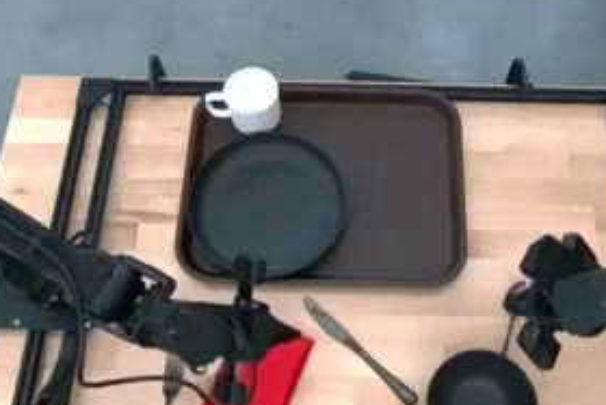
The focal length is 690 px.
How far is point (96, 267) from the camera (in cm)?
72.5
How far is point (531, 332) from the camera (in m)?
0.778
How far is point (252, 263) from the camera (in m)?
0.815
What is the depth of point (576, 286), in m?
0.701
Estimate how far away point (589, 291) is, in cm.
69.2
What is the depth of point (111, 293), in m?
0.726
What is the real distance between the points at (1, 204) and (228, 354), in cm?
28.3
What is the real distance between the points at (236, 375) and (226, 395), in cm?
3.1
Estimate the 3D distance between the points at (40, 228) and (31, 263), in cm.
3.6
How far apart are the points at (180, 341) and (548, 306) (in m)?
0.423
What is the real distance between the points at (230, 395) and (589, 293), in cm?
42.0
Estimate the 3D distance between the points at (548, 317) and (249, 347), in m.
0.348
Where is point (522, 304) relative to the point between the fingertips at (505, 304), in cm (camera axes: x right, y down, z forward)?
1.1, -0.7, -4.6
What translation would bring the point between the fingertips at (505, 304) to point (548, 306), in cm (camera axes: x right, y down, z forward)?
3.2, -1.0, -8.5
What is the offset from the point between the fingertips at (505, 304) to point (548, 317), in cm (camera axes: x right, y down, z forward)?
3.1, 0.2, -8.9
